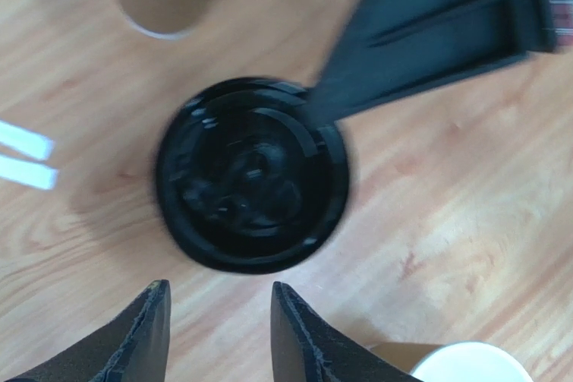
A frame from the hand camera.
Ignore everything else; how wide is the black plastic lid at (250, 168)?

8.4cm.

